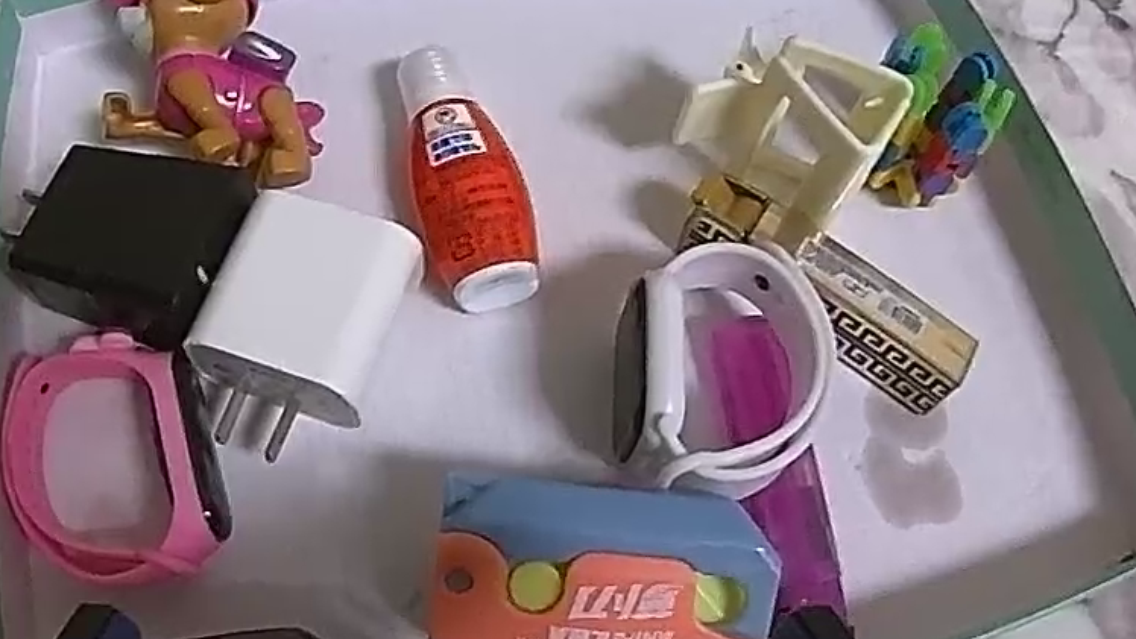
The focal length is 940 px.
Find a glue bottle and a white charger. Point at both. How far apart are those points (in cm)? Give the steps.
Glue bottle: pixel (473, 213), depth: about 21.8 cm
White charger: pixel (313, 281), depth: about 20.3 cm
Offset in the image plane: about 3.9 cm
Depth offset = 21.8 - 20.3 = 1.5 cm
Total distance = sqrt(offset in the image plane^2 + depth offset^2) = sqrt(3.9^2 + 1.5^2) = 4.2 cm
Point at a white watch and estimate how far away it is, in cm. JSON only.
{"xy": [650, 343], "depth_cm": 19.1}
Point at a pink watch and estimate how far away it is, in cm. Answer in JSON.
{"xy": [187, 460], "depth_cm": 19.4}
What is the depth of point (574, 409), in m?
0.221
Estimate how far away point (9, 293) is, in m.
0.226
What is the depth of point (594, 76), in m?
0.262
